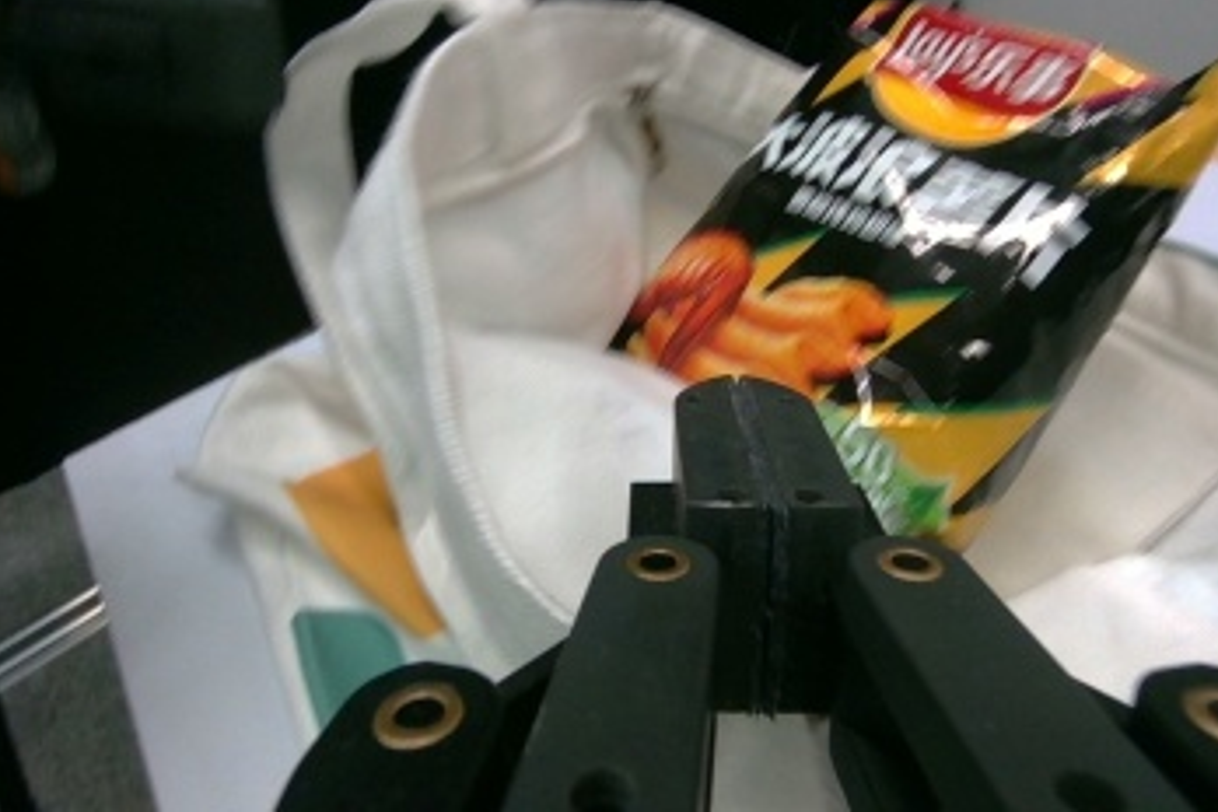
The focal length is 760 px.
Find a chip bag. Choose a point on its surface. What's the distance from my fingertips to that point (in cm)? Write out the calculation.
Where the fingertips would meet: pixel (730, 436), depth ~ 11.2 cm
Chip bag: pixel (904, 260), depth ~ 20.2 cm
Forward = object depth - fingertip depth = 20.2 - 11.2 = 9.0 cm
Right of the fingertips ~ 5.3 cm
Down from the fingertips ~ -4.1 cm
Total distance = sqrt(forward**2 + right**2 + down**2) = sqrt(9.0**2 + 5.3**2 + (-4.1)**2) = 11.2 cm
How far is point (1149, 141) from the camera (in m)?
0.190
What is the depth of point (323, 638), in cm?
24.7
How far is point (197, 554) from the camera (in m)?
0.289
